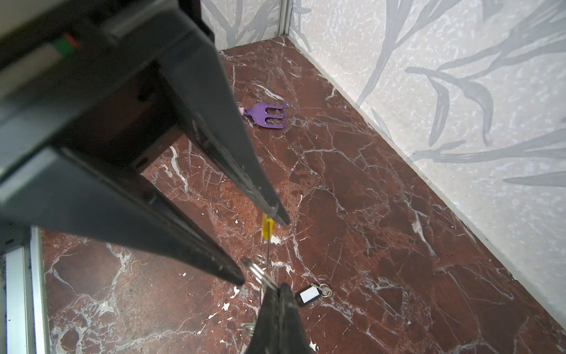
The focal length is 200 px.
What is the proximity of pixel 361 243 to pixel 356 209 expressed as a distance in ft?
0.210

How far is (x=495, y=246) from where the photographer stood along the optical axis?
1.348ft

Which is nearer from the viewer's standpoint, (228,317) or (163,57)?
(163,57)

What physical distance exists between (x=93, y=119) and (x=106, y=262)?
36.8 cm

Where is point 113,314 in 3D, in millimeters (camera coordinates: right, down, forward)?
(-238, 187, 291)

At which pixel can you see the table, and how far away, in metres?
[382,214], 0.414 metres

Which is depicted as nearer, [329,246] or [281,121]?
[329,246]

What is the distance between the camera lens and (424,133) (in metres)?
0.464

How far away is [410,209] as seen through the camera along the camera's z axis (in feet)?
1.396

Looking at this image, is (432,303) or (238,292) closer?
(238,292)

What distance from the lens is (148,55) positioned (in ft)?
0.205

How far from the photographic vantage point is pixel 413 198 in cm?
44.0

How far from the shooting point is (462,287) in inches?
14.32

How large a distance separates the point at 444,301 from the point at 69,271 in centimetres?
62.4

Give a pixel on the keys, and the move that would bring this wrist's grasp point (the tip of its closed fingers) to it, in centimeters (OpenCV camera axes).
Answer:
[311,295], offset (6.0, 13.0, 23.4)

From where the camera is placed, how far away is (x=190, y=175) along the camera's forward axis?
40.7 centimetres

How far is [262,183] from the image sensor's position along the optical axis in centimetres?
8.6

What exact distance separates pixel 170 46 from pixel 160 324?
0.357 m

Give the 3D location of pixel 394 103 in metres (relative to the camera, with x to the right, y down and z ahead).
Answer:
(0.298, -0.178, 0.499)
